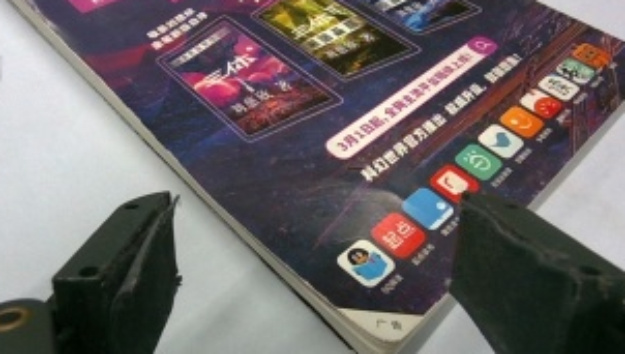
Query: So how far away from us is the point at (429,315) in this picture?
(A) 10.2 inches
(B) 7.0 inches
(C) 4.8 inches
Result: C
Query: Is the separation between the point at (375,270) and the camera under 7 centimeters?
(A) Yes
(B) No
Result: B
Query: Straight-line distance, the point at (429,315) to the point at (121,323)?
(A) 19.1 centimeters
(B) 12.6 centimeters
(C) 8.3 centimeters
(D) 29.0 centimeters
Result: C
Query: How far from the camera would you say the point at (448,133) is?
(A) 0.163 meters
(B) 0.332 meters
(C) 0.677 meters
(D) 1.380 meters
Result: A
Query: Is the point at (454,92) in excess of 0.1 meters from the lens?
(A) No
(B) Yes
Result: B
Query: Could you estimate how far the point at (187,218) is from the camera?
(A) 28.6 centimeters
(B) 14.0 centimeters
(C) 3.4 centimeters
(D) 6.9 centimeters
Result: B
